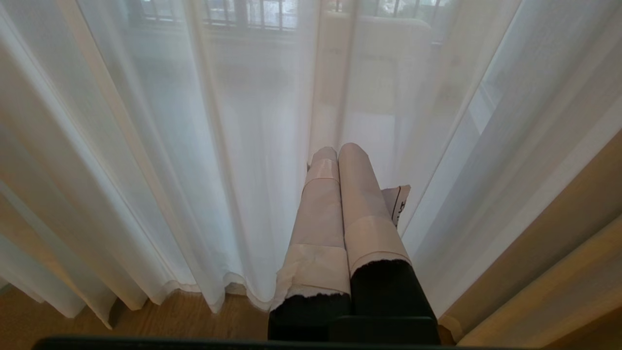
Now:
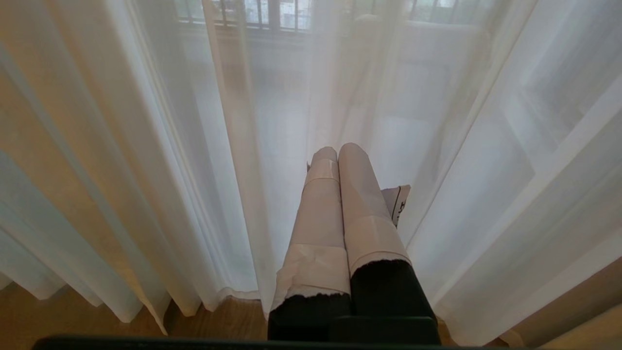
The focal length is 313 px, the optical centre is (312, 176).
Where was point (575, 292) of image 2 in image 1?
[490, 277]
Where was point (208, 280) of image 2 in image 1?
[150, 274]
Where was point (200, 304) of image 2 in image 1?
[147, 298]
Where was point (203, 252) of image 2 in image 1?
[140, 245]
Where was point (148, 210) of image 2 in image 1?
[64, 203]
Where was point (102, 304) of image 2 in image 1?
[43, 300]
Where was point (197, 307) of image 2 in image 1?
[144, 301]
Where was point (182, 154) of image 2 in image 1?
[89, 146]
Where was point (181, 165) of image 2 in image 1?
[91, 156]
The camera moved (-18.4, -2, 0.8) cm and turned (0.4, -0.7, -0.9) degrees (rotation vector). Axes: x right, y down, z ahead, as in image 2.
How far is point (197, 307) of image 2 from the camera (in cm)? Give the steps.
Same point in image 1: (144, 301)
Lens distortion: small
Corrected for the turn = (144, 301) rotated by (-0.4, 0.7, 0.9) degrees = (146, 300)
Parallax in x = 146 - 197 = -51 px
Pixels from centre = 146 - 312 = -166 px
Depth = (focal length * move right - pixels from centre * move ahead) / parallax = (313 * (-18.4) - (-166) * 0.8) / (-51) = (-5759.2 - (-132.8)) / (-51) = -5626.4 / (-51) = 110.3 cm
